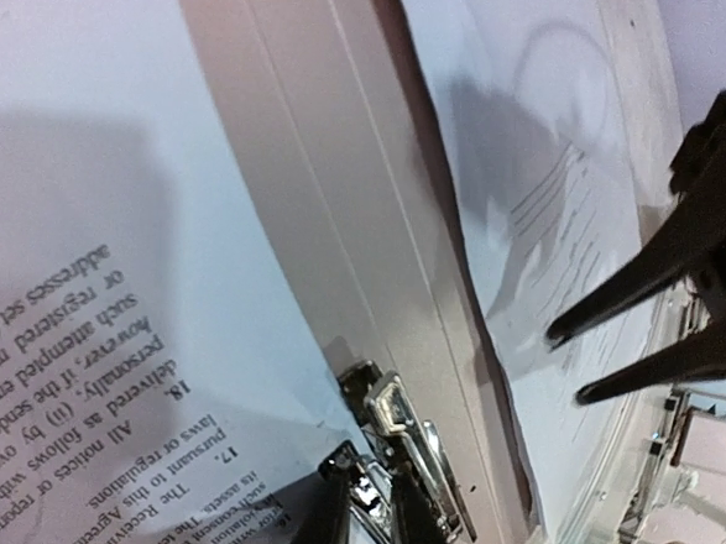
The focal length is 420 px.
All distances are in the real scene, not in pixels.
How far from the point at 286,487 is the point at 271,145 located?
73 millimetres

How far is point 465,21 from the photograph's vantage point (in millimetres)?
108

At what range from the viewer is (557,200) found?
158mm

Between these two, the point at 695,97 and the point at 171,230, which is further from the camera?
the point at 695,97

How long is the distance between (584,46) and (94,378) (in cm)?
24.0

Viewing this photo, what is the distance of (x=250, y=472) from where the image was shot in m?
0.08

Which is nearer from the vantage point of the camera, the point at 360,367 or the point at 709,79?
the point at 360,367

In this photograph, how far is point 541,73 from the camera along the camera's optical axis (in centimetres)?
14.2

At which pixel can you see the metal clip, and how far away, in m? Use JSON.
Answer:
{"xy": [408, 446], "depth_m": 0.101}

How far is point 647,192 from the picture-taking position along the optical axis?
0.29 m

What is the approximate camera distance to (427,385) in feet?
0.38

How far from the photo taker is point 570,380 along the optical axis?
0.641ft

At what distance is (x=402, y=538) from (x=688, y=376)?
0.274ft

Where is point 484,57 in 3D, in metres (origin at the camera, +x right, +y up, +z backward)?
(0.037, 0.066, -0.115)

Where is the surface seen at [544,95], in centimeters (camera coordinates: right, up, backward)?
(7.1, 6.9, -14.5)

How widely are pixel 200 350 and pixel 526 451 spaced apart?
15.5 centimetres

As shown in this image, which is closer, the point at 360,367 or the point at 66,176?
the point at 66,176

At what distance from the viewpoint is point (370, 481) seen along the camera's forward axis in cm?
9.9
